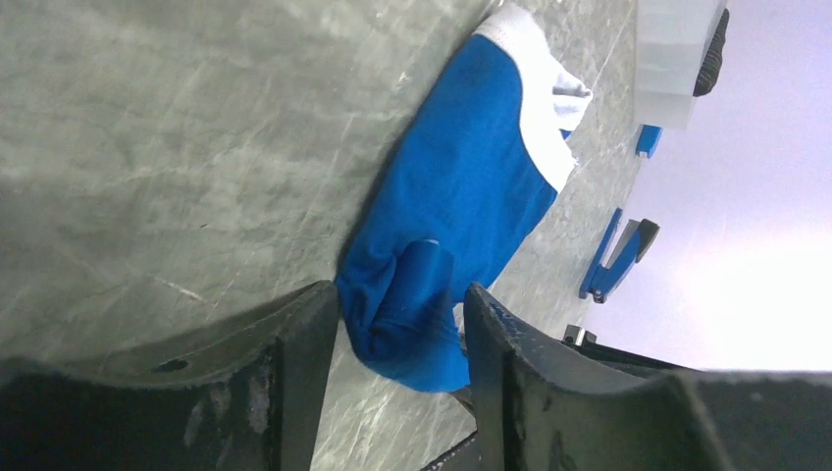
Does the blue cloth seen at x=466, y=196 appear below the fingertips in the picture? No.
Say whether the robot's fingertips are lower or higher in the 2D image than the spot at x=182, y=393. Higher.
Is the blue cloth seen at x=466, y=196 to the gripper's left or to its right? Right.
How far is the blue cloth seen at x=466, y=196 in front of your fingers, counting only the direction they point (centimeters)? 3.7 centimeters.
